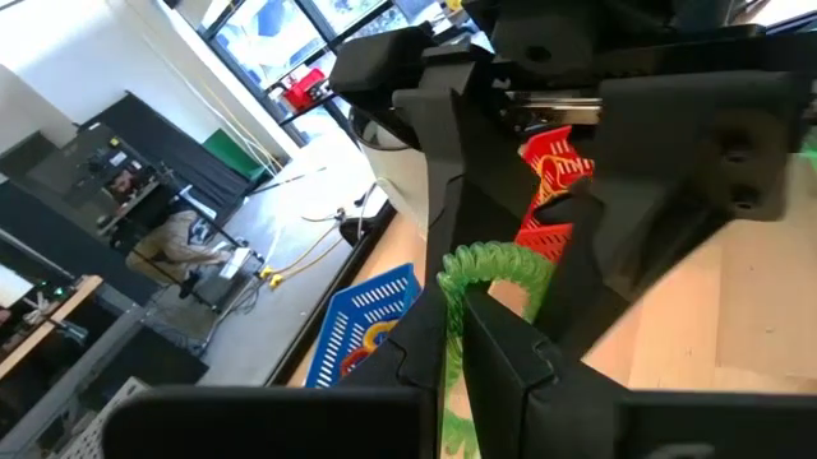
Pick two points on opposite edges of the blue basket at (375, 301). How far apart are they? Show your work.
Actual size ≈ 14.1 cm
Opposite edges: (311, 362), (410, 262)
Size in pixels = √((410 - 311)² + (362 - 262)²) = 141 px
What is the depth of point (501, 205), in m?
0.140
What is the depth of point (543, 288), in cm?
10.4
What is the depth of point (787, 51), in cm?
8.6
